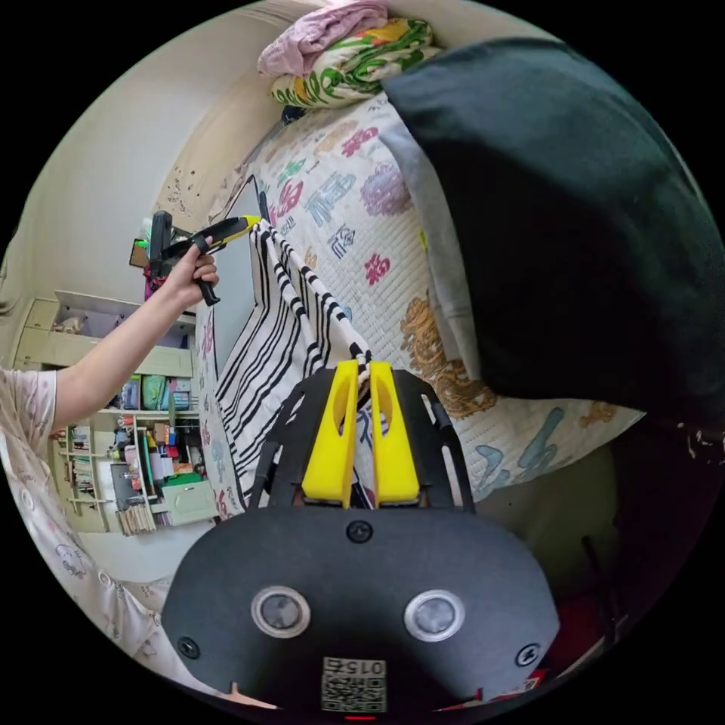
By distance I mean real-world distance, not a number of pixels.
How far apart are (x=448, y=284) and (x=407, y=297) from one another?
0.11 meters

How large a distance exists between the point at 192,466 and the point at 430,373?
3877mm

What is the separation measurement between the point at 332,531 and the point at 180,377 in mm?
3947

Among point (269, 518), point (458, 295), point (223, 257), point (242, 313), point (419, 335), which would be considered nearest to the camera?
point (269, 518)

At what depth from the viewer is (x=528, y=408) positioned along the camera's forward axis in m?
0.26

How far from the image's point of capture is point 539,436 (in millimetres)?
242

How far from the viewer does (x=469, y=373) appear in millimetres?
262

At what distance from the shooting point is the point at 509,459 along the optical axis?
265mm

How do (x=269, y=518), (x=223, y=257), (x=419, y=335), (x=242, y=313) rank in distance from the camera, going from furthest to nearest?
(x=223, y=257) > (x=242, y=313) > (x=419, y=335) > (x=269, y=518)

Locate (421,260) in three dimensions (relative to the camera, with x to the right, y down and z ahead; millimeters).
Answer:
(104, -205, 356)

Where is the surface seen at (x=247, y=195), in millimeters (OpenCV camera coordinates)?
(-818, -1231, 1059)

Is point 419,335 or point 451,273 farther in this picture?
point 419,335

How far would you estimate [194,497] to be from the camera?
80.61 inches

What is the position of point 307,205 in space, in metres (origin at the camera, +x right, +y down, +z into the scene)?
(-0.190, -0.555, 0.578)

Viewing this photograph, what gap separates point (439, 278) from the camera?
27.4 cm

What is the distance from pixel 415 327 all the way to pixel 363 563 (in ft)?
1.16

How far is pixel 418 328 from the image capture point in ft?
1.17

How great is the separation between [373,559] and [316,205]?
77.7cm

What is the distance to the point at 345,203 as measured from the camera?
47.6cm

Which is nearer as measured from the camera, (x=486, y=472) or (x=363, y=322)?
(x=486, y=472)

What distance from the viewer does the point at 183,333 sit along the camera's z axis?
293.9cm

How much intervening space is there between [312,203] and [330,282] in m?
0.36

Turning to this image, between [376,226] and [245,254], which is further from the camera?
[245,254]
